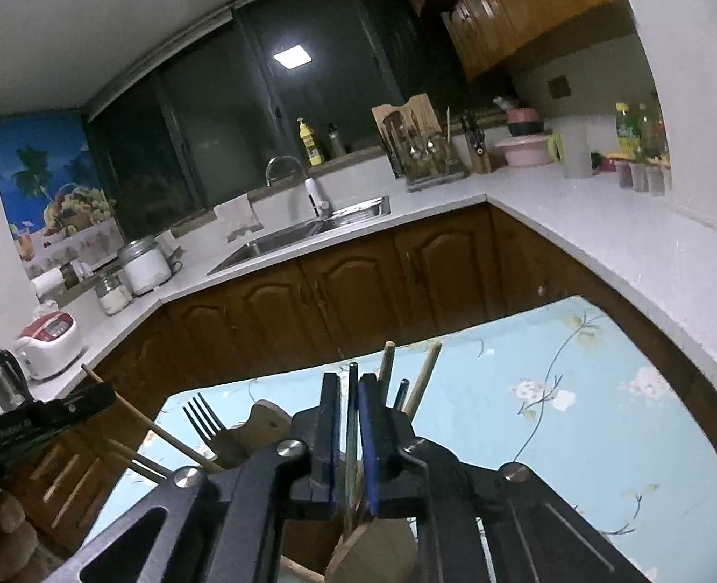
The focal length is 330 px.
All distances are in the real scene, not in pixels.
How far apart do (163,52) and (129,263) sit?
4.533 ft

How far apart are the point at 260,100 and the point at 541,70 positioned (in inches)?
59.43

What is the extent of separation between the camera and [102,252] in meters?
1.696

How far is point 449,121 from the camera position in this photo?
133.1cm

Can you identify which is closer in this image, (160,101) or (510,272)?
(510,272)

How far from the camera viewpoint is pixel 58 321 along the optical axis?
2.878 feet

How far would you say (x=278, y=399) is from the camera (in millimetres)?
487

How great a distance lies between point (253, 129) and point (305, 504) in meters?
1.989

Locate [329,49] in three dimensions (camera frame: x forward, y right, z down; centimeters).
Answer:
(148.5, -14.2, -134.6)

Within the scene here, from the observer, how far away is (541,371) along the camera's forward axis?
36.0 cm

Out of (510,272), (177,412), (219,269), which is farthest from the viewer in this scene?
(219,269)

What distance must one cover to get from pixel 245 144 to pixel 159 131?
2.189ft

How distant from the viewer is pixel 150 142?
1728 mm

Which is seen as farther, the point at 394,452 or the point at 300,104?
the point at 300,104

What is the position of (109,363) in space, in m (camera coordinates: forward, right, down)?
(0.979, -0.939, 0.270)

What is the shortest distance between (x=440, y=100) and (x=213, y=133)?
1.324 metres

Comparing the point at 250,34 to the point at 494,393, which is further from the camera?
the point at 250,34

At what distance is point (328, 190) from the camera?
1.630 meters

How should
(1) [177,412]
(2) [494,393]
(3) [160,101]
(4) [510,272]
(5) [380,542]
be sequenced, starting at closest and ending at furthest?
(5) [380,542] < (2) [494,393] < (1) [177,412] < (4) [510,272] < (3) [160,101]

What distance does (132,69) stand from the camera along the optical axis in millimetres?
1455

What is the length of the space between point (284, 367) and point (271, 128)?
1302 millimetres

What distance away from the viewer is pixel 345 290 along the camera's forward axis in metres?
1.253

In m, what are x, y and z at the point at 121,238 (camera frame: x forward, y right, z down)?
(1.899, -1.673, -0.385)
